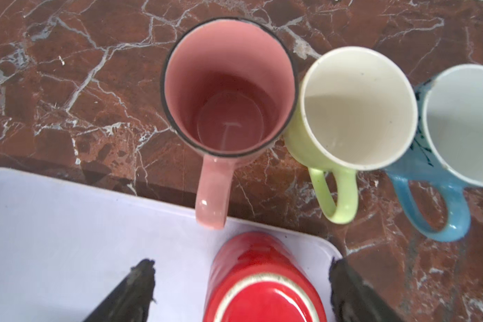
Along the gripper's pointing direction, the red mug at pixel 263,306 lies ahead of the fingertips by 2.8 centimetres.
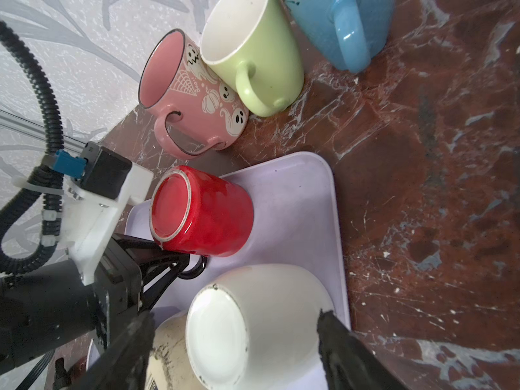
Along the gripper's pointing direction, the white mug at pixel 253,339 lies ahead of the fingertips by 0.9 centimetres.
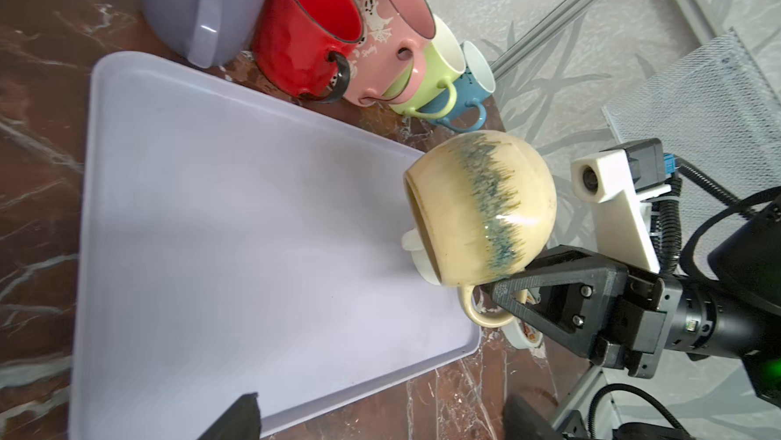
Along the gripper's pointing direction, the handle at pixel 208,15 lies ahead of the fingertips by 19.0 centimetres.
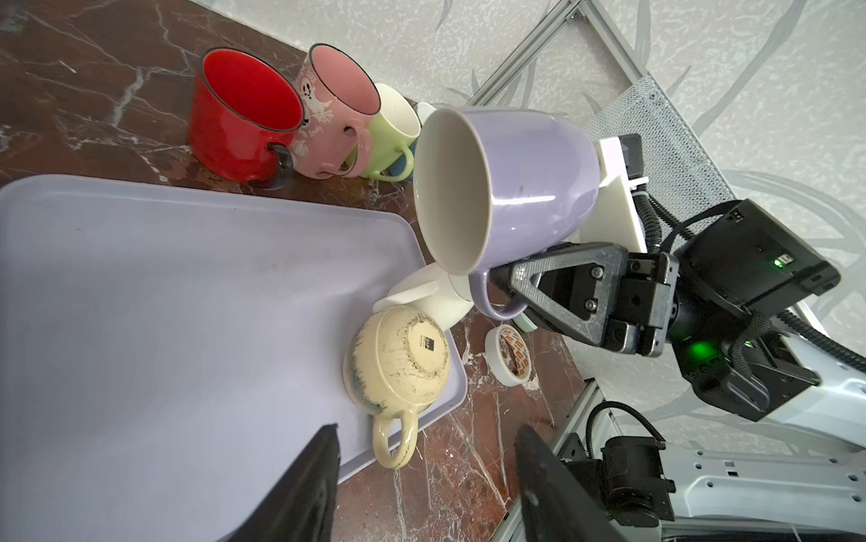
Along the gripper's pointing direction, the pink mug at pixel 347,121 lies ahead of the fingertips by 29.9 centimetres.
